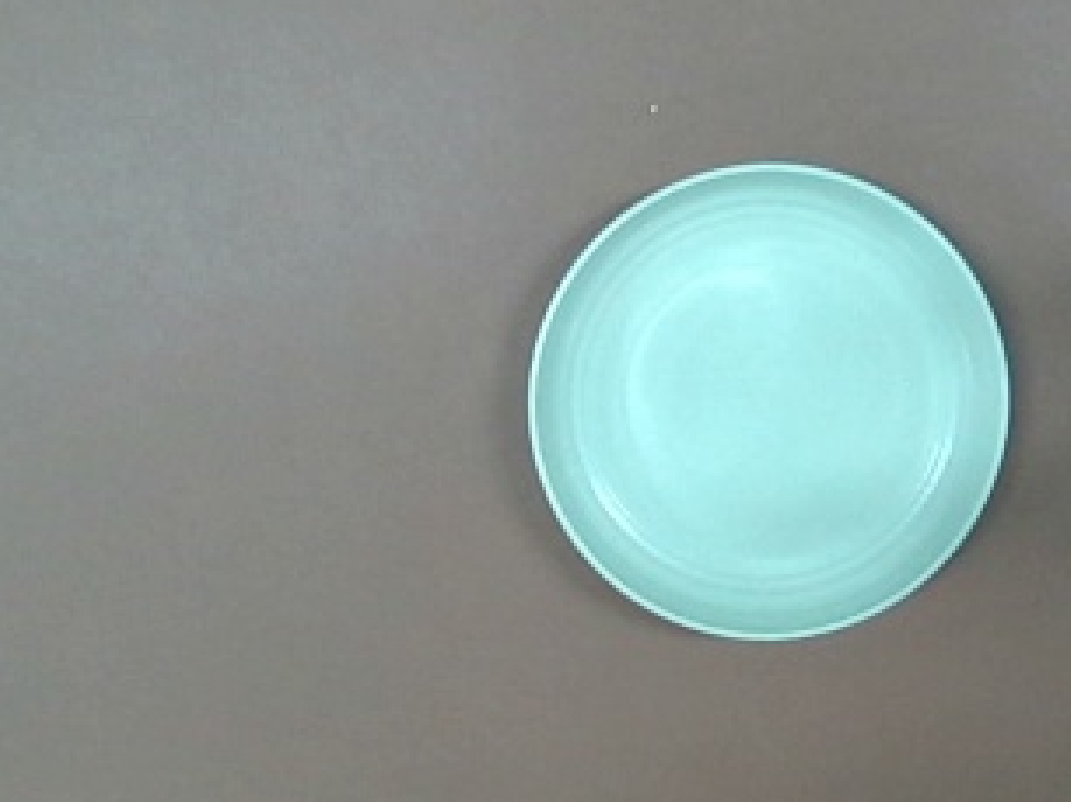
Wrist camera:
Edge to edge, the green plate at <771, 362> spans 183 millimetres.
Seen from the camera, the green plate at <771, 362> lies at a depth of 534 millimetres.
